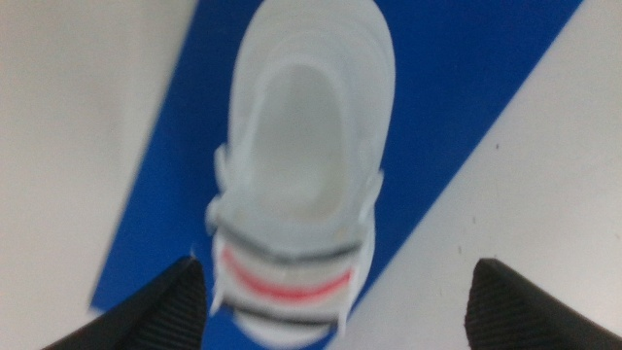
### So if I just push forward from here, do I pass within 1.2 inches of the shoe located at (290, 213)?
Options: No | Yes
Yes

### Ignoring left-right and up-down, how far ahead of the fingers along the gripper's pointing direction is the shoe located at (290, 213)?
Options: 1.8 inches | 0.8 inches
1.8 inches

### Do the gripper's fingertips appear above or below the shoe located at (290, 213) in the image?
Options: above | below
below

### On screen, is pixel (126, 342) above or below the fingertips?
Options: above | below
below

